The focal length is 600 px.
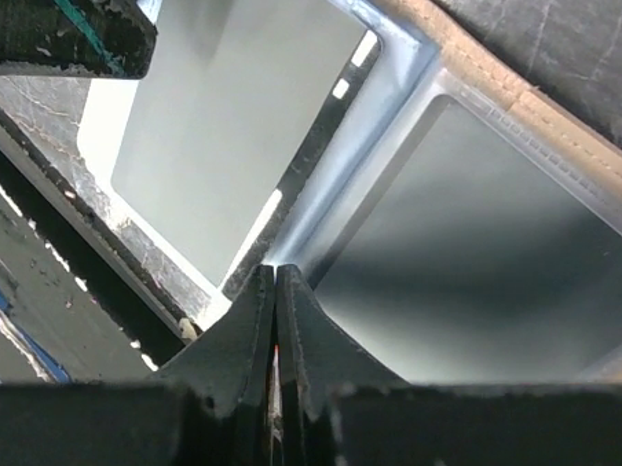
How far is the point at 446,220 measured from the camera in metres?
0.124

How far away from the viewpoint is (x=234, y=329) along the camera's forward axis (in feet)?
0.325

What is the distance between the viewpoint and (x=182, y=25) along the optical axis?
0.140m

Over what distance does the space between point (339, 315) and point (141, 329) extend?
0.101 m

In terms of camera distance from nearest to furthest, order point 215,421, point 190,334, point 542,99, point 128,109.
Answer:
point 215,421 → point 542,99 → point 128,109 → point 190,334

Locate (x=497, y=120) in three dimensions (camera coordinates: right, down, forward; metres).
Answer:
(0.035, -0.021, 0.111)

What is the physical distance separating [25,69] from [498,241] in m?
0.099

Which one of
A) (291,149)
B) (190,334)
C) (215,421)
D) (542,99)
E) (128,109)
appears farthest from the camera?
(190,334)

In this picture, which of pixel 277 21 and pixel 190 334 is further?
pixel 190 334

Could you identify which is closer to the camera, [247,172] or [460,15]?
[460,15]

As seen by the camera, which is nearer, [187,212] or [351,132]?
[351,132]

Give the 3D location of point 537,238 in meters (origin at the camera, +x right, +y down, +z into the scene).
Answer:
(0.043, 0.001, 0.116)

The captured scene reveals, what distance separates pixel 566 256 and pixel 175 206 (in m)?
0.102

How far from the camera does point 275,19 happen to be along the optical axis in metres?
0.126

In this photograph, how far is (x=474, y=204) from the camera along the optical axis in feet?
0.392

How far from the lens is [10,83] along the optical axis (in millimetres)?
205

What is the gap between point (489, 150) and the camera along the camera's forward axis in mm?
114

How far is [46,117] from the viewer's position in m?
0.201

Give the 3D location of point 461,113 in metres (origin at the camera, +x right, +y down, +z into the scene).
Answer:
(0.029, -0.023, 0.114)

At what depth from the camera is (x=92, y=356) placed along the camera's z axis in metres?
0.241

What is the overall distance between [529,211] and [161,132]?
9.5 cm

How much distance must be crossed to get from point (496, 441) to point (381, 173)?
0.098 metres
